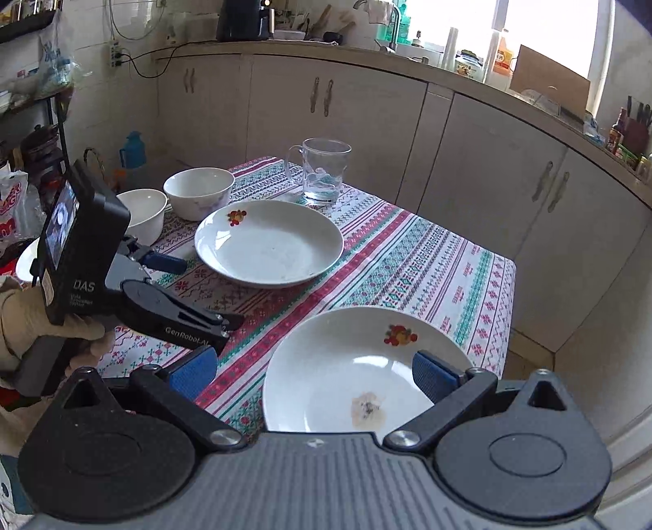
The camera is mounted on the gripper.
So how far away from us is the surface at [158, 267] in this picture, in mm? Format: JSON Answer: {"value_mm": 290}
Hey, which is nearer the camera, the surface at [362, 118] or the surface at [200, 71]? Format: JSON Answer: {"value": "surface at [362, 118]"}
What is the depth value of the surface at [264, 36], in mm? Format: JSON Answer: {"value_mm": 1024}
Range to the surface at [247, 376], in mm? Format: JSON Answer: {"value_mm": 252}
